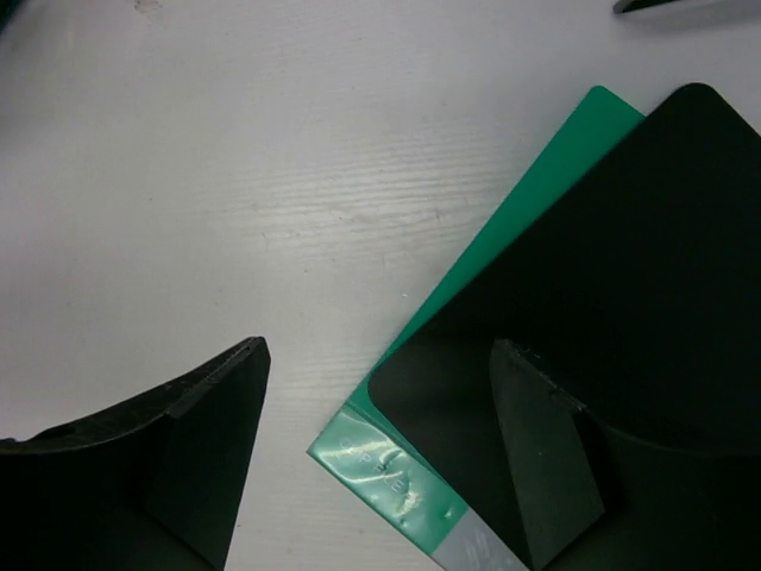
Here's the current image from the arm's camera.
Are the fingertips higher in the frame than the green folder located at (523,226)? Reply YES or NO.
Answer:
NO
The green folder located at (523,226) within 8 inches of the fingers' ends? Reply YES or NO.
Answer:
YES
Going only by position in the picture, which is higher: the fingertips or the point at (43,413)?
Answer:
the fingertips
